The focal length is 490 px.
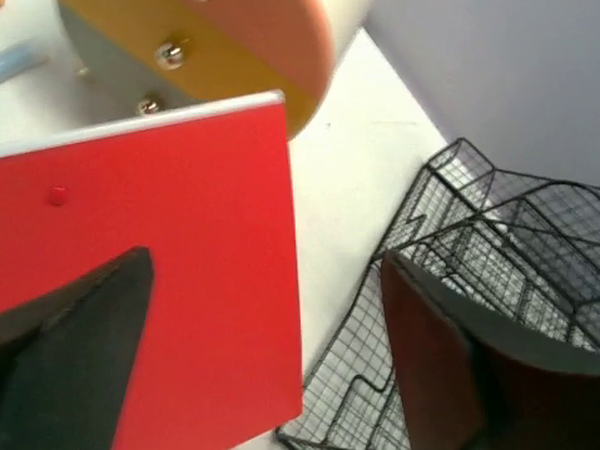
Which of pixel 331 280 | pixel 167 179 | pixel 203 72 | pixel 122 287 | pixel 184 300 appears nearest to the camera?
pixel 122 287

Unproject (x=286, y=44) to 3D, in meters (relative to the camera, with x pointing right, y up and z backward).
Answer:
(-0.010, 0.124, -0.333)

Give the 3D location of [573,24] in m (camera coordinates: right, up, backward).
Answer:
(0.300, 0.220, -0.534)

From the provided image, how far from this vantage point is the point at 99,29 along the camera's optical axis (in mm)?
382

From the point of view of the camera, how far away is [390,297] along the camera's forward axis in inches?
5.63

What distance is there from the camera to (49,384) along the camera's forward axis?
86 mm

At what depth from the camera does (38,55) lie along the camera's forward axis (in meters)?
0.456

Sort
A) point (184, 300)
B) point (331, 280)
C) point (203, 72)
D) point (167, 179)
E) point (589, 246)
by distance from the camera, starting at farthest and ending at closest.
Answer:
1. point (589, 246)
2. point (331, 280)
3. point (203, 72)
4. point (184, 300)
5. point (167, 179)

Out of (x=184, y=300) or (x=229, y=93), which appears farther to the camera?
(x=229, y=93)

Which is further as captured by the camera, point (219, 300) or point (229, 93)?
point (229, 93)

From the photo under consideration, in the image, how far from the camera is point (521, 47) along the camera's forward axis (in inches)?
22.90

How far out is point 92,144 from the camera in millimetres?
207

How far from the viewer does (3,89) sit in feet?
1.413

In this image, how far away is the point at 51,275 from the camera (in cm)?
21.7

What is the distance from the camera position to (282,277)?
27.8 centimetres

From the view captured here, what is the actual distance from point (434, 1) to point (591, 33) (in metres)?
0.192

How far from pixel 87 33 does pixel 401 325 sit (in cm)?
38.0

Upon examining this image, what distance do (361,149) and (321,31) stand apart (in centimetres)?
30.4

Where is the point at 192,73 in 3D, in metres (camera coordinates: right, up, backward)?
(-0.086, 0.121, -0.383)

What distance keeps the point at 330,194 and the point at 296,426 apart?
0.249 meters

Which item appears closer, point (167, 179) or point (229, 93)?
point (167, 179)

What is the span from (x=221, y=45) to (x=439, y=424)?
31.7cm

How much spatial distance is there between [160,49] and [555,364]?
0.361m
